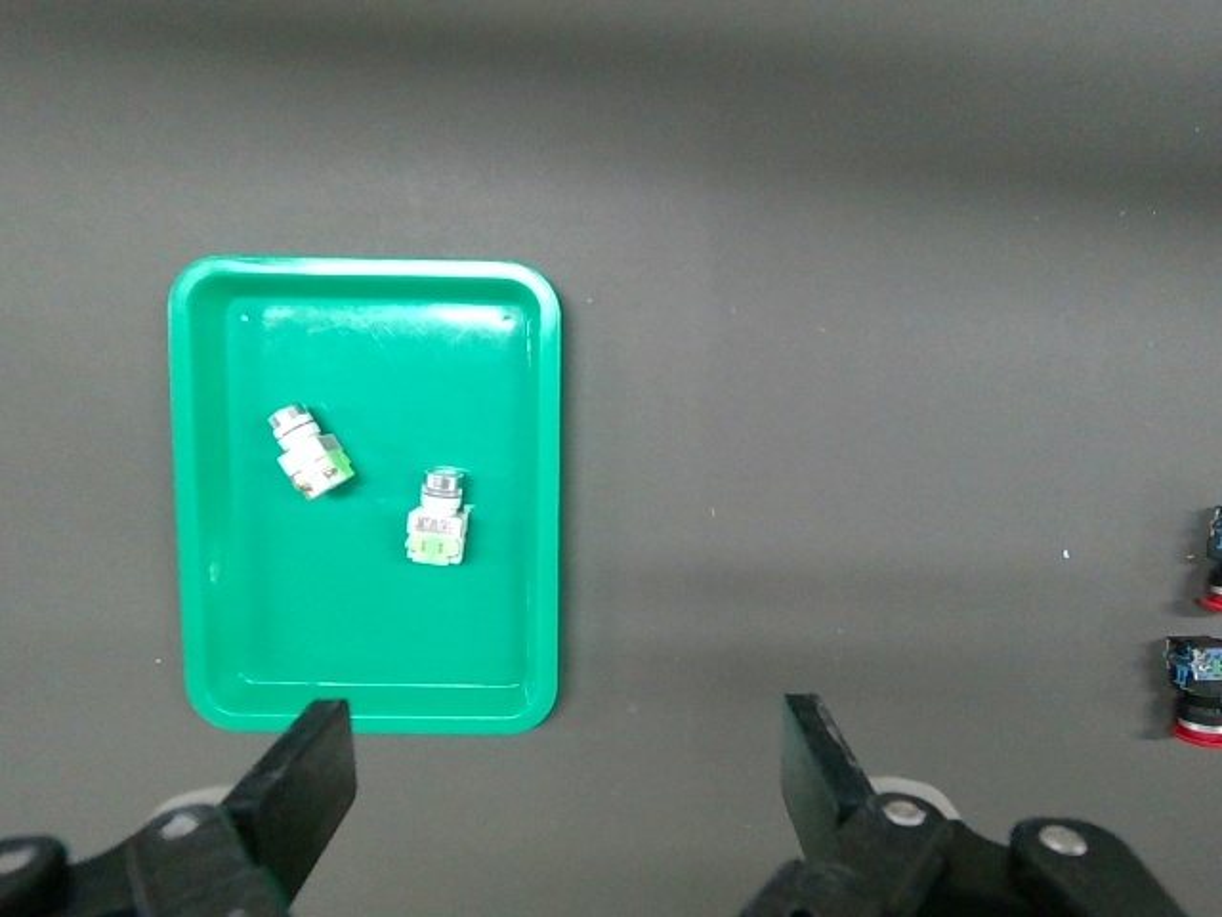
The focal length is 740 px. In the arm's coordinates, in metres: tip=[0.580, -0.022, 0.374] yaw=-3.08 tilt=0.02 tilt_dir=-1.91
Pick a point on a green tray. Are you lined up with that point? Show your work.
Green tray: at (422, 362)
Where the gripper would land: (599, 516)
Error right in the picture ≈ -0.123 m
Error up in the picture ≈ 0.115 m
Picture right, in the arm's axes = (cos(yaw), sin(yaw)) = (cos(-3.08), sin(-3.08)) = (-0.998, -0.062)
Picture up, in the arm's axes = (-sin(yaw), cos(yaw)) = (0.062, -0.998)
Move = error right · picture right + error up · picture up = -0.123 · (-0.998, -0.062) + 0.115 · (0.062, -0.998) = (0.130, -0.107) m
New position = tip + move = (0.580, -0.022) + (0.130, -0.107) = (0.710, -0.129) m
Length of the move = √(0.130² + (-0.107)²) = 0.168 m
Lined up (within 0.02 m)? 0.168 ≥ 0.02, so no
